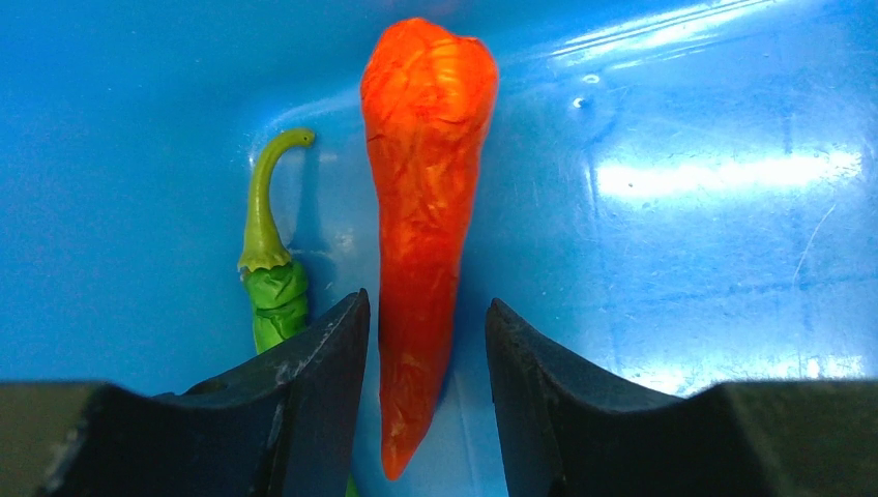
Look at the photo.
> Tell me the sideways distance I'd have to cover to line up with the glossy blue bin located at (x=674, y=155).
Right by 7.5 cm.
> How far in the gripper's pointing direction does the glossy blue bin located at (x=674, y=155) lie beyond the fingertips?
2.8 cm.
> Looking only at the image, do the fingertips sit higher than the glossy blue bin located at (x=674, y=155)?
No.
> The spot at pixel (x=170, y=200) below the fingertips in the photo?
No.
